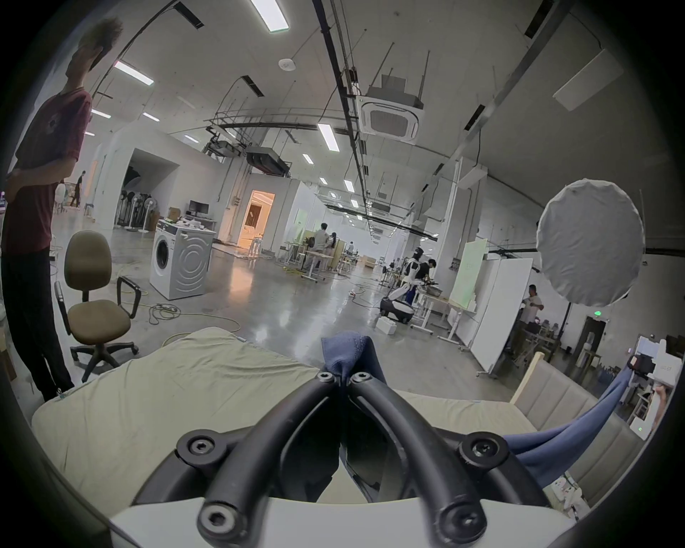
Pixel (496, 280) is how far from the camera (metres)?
Roughly 2.848 m.

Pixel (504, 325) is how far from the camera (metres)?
Roughly 2.237 m.

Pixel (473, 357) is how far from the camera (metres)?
Roughly 2.902 m.

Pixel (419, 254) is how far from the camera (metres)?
Roughly 4.020 m.

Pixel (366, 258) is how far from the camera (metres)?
Roughly 7.449 m.

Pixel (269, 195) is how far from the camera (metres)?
Roughly 6.833 m.

